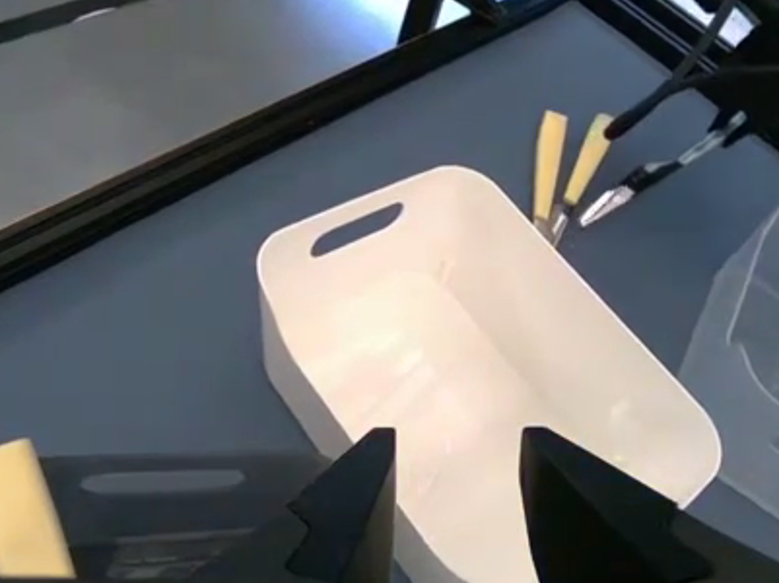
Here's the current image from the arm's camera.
### tcp to the handle at (597, 142) along the approach axis, how far
41.0 cm

### In this picture, the handle at (597, 142) is left of the gripper or right?
right

### How much up-down offset separates the handle at (597, 142) from the TCP's approach line in the tool frame?
up 3.5 cm

